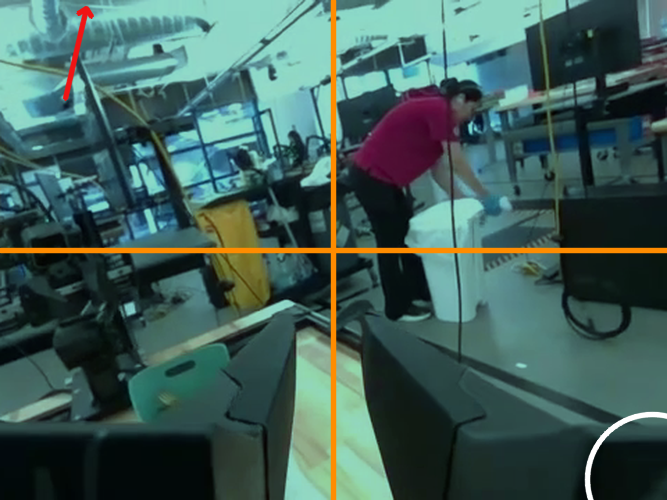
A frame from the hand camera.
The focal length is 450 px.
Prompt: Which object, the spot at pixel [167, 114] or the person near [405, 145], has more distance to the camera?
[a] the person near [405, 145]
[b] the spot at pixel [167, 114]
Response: b

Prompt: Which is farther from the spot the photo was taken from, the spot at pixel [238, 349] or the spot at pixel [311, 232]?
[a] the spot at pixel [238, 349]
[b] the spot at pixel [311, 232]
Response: b

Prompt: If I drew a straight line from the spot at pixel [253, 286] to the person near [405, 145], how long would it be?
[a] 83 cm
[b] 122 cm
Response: b

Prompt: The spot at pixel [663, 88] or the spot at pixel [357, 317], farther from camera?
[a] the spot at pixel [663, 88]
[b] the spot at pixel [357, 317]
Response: a

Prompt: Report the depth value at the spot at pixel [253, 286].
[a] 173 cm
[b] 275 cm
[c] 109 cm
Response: b

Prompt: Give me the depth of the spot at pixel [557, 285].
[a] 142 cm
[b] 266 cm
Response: b

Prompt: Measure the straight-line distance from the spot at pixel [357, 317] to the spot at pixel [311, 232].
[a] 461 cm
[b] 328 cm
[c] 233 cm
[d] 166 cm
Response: c

